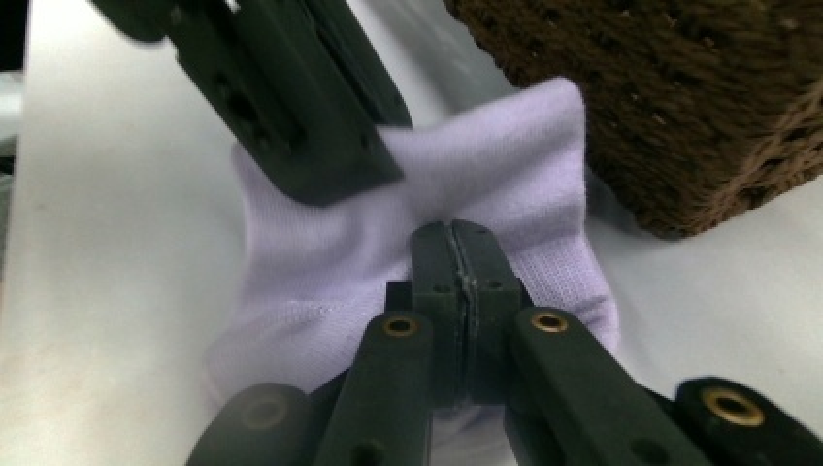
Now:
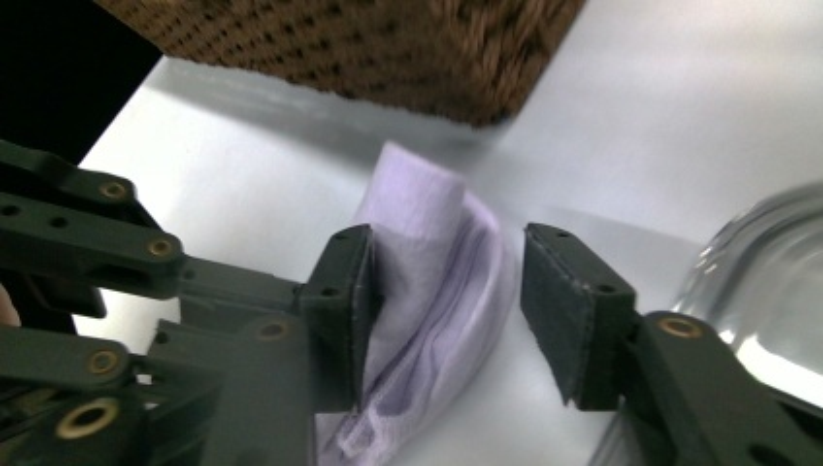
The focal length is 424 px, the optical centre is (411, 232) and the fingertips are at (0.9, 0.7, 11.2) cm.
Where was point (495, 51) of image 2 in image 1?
[740, 181]
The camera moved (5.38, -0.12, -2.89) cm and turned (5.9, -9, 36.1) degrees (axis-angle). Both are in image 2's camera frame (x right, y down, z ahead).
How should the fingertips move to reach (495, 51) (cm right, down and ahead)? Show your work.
Same point in image 1: (740, 181)
Lens distortion: small
Without the rotation = (740, 181) rotated by (-5.9, 9, -36.1) degrees = (749, -5)
Parallax in x = 749 − 495 = 254 px
Pixels from centre = 749 − 411 = 338 px
Depth = (focal length × move right − pixels from centre × move ahead) / parallax = (424 × 5.38 − 338 × (-2.89)) / 254 = (2281.12 − (-976.82)) / 254 = 3257.94 / 254 = 12.8 cm
Right of the camera = (x − centre x) × depth / focal length = (495 − 411) × 12.8 / 424 = 2.5 cm
Down from the camera = (y − centre y) × depth / focal length = (51 − 232) × 12.8 / 424 = -5.5 cm
Offset = (right, down, depth) − fingertips = (2.5, -5.5, 12.8) − (0.9, 0.7, 11.2) = (1.6, -6.2, 1.6) cm
Is that point where the fingertips would close? no
